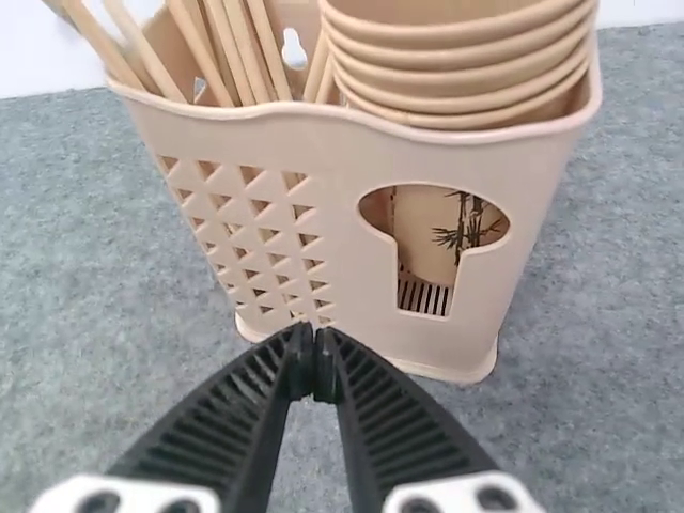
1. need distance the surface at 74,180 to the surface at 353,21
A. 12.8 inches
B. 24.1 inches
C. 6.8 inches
A. 12.8 inches
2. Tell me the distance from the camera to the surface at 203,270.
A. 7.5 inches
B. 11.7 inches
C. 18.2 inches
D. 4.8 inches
B. 11.7 inches
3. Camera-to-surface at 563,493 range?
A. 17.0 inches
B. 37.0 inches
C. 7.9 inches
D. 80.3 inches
C. 7.9 inches
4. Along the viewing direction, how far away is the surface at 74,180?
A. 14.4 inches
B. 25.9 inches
A. 14.4 inches
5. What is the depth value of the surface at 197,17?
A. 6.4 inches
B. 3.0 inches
A. 6.4 inches
